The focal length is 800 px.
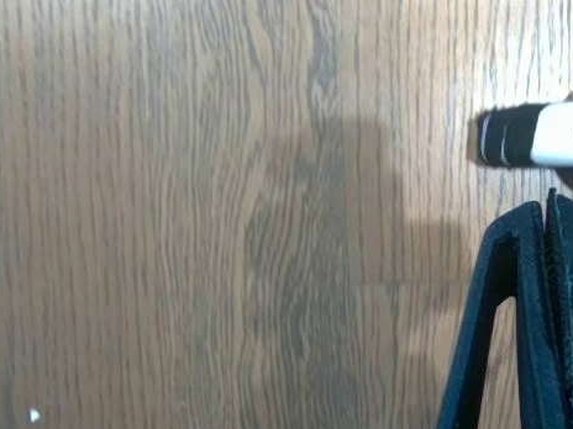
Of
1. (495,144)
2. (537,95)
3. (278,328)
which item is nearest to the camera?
(495,144)

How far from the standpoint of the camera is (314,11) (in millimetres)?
515

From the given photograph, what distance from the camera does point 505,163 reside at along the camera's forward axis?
414mm

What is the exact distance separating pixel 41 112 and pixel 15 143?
2.7 cm

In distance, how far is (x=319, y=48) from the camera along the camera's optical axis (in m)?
0.516

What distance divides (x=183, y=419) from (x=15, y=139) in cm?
21.2

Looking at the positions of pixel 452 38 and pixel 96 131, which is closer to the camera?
pixel 452 38

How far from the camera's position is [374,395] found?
1.722 ft

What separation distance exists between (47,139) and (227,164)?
118 millimetres

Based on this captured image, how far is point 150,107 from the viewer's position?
547 mm

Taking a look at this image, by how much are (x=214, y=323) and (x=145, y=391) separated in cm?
6.8

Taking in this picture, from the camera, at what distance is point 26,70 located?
1.855ft

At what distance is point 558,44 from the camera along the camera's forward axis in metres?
0.478

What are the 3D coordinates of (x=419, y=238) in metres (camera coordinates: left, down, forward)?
(-0.086, 0.015, 0.509)

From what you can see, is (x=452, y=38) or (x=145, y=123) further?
(x=145, y=123)

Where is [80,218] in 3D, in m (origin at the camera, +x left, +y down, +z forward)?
(0.128, 0.004, 0.565)

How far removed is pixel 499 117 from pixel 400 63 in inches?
4.15

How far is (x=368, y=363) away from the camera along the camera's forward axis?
1.719ft

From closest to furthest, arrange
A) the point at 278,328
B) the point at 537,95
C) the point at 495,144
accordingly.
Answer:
the point at 495,144 → the point at 537,95 → the point at 278,328

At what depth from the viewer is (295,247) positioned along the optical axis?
530mm

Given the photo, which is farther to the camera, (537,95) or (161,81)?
(161,81)

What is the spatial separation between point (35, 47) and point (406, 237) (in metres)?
0.265

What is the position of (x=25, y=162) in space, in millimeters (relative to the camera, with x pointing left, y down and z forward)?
(162, -33, 571)
